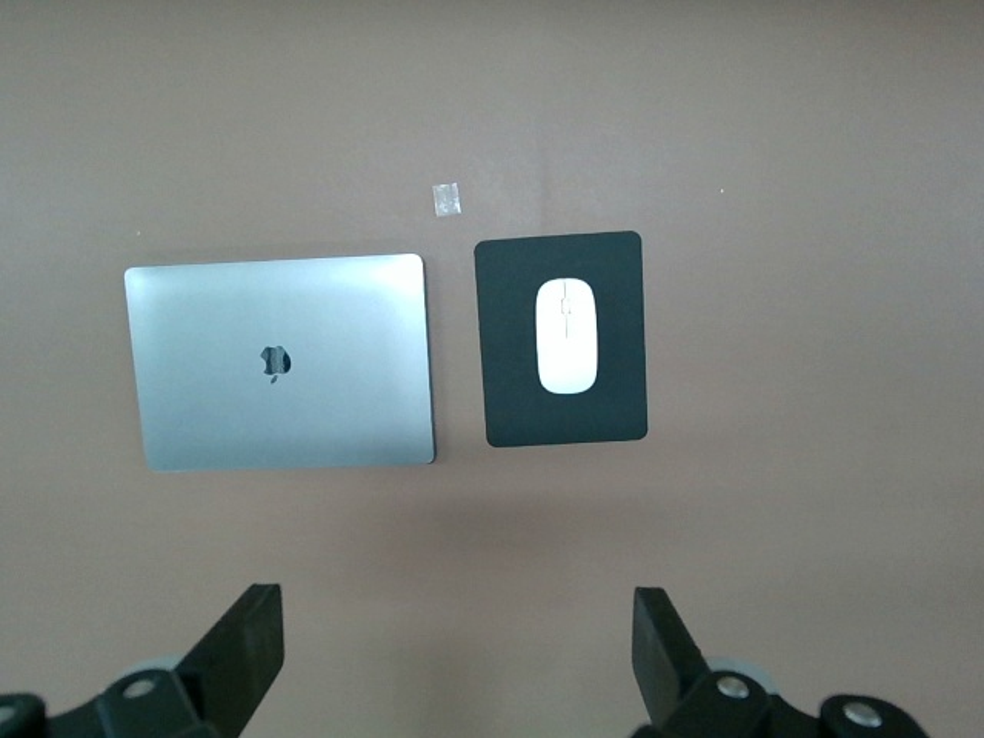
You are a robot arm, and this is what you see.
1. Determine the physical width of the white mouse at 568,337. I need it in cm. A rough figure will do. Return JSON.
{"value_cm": 6}
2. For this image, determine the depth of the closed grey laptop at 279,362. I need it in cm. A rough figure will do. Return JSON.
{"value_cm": 60}
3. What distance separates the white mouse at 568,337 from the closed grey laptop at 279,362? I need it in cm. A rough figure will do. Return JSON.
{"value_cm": 29}
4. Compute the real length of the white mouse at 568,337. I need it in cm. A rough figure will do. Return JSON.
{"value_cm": 11}
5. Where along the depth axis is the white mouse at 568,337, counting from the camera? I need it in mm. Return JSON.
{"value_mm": 591}
